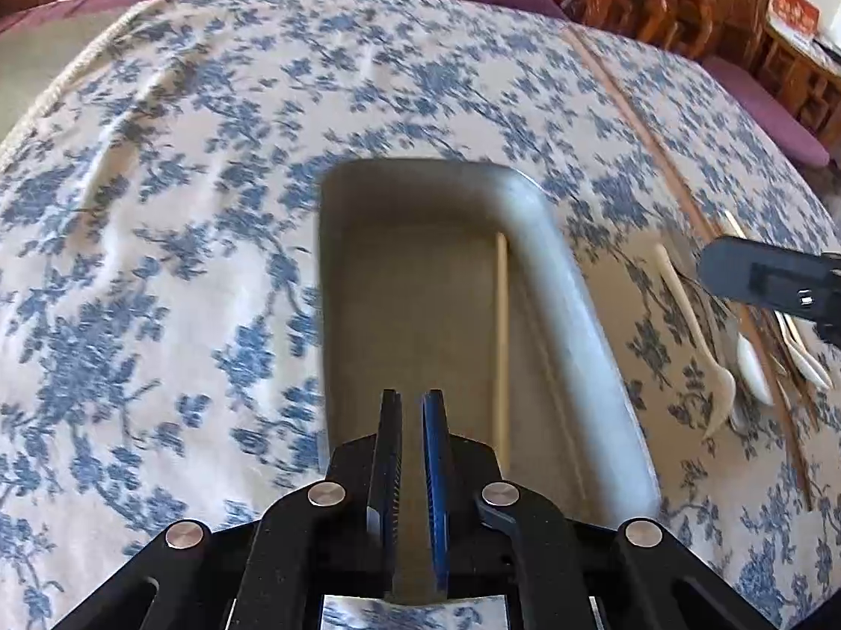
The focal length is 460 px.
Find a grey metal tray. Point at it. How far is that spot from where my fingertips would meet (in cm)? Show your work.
Where the fingertips would meet: at (412, 410), depth ≈ 13.1 cm
Grey metal tray: at (407, 232), depth ≈ 28.1 cm
Ahead = object depth − fingertip depth = 28.1 − 13.1 = 15.0 cm
Right of the fingertips ≈ -0.3 cm
Down from the fingertips ≈ -7.1 cm
Straight-line distance = √(ahead² + right² + down²) = √(15.0² + (-0.3)² + (-7.1)²) = 16.6 cm
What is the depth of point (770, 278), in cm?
10.9
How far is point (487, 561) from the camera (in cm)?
6.9
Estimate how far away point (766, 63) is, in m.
1.12
